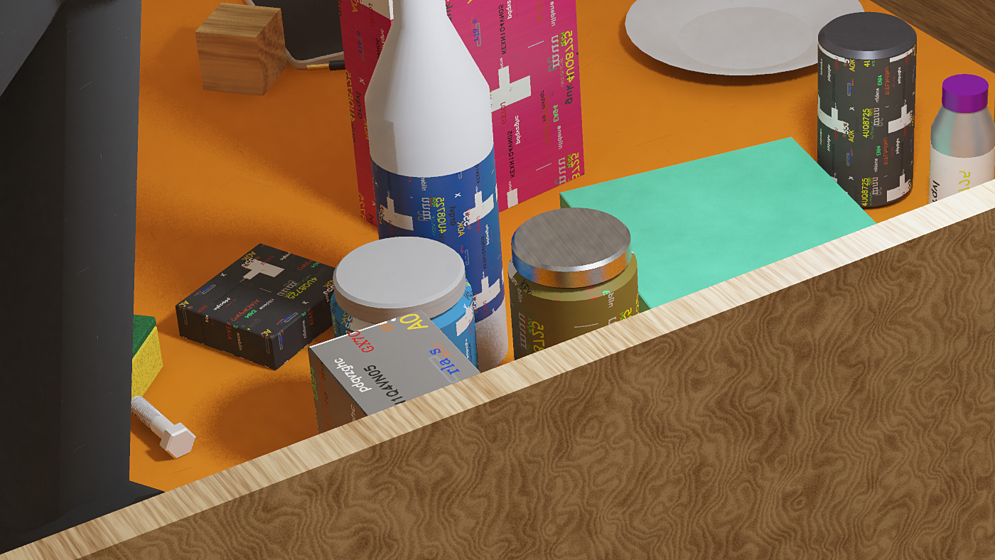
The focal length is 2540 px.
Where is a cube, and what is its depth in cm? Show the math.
Position in the image: (241, 49)
Opposite edges: (197, 45), (285, 53)
Apparent span = √((285 − 197)² + (53 − 45)²) = 88 px
Real span ≈ 7.1 cm
Distance from the camera = focal length × real span / apparent span = 2540 × 7.1 / 88 = 204.9 cm
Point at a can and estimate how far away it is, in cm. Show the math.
Position in the image: (867, 106)
Opposite edges: (864, 208), (867, 12)
Apparent span = √((867 − 864)² + (208 − 12)²) = 196 px
Real span ≈ 13.4 cm
Distance from the camera = focal length × real span / apparent span = 2540 × 13.4 / 196 = 173.7 cm
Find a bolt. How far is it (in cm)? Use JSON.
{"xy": [163, 428], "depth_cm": 155.7}
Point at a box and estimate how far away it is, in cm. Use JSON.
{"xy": [261, 307], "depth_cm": 164.6}
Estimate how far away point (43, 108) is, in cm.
119.1
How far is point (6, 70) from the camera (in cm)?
113.8
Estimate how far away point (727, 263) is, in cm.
164.1
